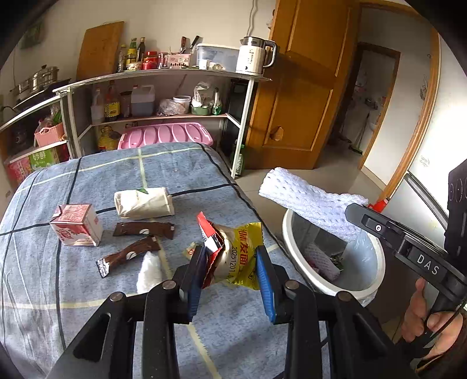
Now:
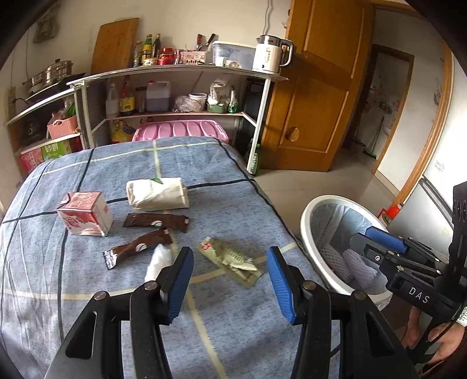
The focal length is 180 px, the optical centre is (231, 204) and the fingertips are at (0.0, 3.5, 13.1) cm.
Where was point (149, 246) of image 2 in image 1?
[138, 253]
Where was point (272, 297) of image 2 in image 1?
[256, 297]
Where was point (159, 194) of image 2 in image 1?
[145, 203]
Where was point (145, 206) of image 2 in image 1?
[133, 216]
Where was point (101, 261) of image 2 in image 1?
[95, 270]
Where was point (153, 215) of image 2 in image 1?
[140, 224]
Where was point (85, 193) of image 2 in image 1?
[75, 205]
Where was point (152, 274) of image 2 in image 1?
[143, 280]
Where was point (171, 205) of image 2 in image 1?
[157, 213]
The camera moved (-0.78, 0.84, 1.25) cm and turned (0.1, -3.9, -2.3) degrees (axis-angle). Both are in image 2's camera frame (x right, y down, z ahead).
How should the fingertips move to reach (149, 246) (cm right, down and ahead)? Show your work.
Same point in image 1: (138, 253)
Lens distortion: too large to triangulate
Estimated depth ~ 19.1 cm
Right of the camera ~ -9.7 cm
Down from the camera ~ 4.9 cm
From the fingertips = (right, down, depth) - fingertips = (-9.7, 4.9, 19.1) - (0.0, 3.5, 13.1) = (-9.7, 1.4, 6.0) cm
Would the fingertips close on that exact spot? no
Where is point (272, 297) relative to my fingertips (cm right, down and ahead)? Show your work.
Same point in image 1: (256, 297)
Lens distortion: too large to triangulate
Estimated depth ~ 17.5 cm
Right of the camera ~ 4.5 cm
Down from the camera ~ 10.3 cm
From the fingertips = (right, down, depth) - fingertips = (4.5, 10.3, 17.5) - (0.0, 3.5, 13.1) = (4.5, 6.8, 4.4) cm
Would the fingertips close on that exact spot? no
